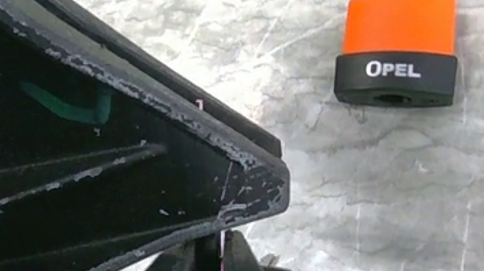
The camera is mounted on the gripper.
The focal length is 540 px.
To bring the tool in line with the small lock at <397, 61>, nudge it right.
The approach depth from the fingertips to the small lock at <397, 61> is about 8.3 cm.
